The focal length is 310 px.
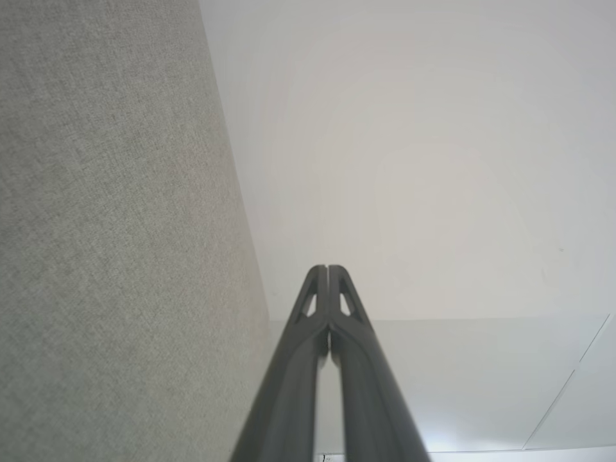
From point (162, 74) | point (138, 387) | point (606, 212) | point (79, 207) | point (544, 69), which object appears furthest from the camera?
point (606, 212)

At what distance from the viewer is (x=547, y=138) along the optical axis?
1.499 ft

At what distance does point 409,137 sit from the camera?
1.626ft

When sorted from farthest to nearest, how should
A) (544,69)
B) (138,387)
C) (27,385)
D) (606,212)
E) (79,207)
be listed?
(606,212) → (544,69) → (138,387) → (79,207) → (27,385)

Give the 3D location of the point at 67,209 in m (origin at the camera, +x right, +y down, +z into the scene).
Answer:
(-0.114, -0.010, 0.156)

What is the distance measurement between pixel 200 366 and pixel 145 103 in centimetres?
20.8

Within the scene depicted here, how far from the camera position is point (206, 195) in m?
0.303

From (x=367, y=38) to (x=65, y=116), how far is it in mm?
403

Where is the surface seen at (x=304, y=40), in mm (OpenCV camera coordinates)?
(-3, -270, 451)

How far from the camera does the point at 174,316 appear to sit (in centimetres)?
23.5

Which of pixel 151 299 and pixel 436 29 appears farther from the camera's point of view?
pixel 436 29

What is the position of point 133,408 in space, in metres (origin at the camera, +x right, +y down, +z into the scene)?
(-0.105, 0.108, 0.190)

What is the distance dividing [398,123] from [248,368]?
1.367 ft

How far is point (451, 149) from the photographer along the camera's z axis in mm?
496

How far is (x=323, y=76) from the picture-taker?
0.470 metres

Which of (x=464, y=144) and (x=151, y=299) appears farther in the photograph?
(x=464, y=144)

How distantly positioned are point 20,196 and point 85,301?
57mm

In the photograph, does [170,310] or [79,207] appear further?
[170,310]

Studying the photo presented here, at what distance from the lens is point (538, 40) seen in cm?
40.0

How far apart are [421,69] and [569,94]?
22.1 cm

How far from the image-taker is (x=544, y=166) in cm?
48.0

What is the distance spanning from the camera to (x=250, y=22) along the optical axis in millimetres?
454

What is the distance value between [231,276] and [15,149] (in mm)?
240
